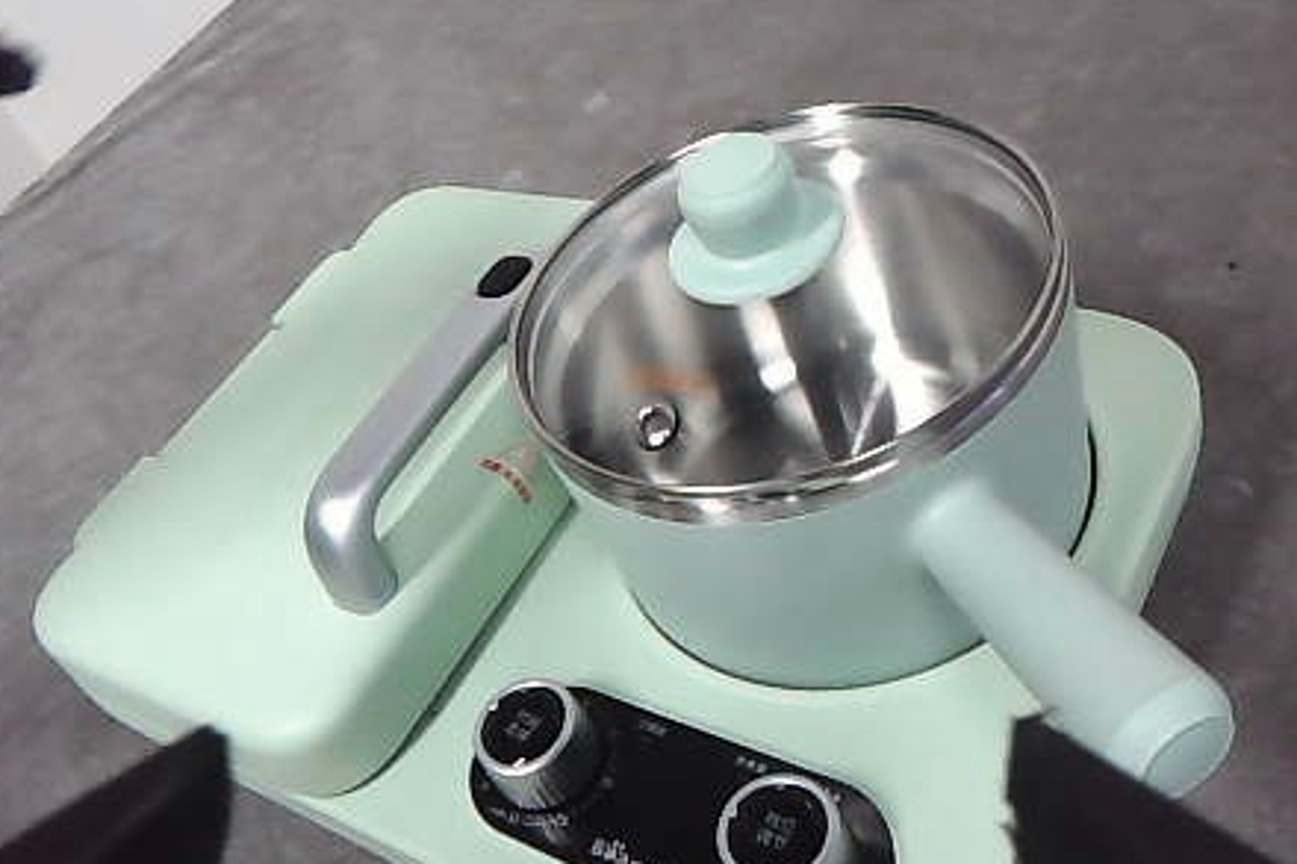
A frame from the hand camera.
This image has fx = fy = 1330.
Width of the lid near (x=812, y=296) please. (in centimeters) About 9.9 centimeters.
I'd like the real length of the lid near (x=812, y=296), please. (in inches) About 5.9 inches.
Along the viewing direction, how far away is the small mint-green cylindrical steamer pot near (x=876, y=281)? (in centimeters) About 35.4 centimeters.
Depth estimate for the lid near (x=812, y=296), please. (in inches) About 13.7 inches.
